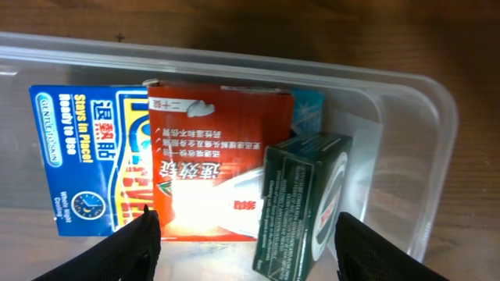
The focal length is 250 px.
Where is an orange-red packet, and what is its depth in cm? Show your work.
Position in the image: (216, 125)
Edges: (216, 240), (220, 89)
Span in the image = √((220 − 216)² + (240 − 89)²) = 151 px
Actual span ≈ 8.4 cm
Distance from the camera = focal length × actual span / span in the image = 250 × 8.4 / 151 = 13.9 cm
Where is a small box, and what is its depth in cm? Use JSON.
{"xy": [306, 161], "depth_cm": 11.4}
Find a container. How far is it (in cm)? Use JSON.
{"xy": [391, 108], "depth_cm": 19.0}
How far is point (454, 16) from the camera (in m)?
0.175
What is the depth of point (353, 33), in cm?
17.5
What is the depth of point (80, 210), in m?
0.165
